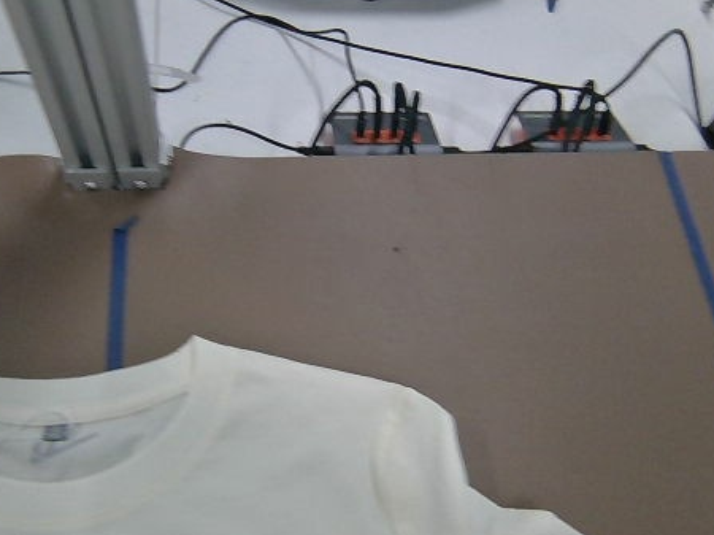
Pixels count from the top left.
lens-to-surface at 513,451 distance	0.443 metres
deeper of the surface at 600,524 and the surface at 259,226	the surface at 259,226
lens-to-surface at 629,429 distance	0.459 metres
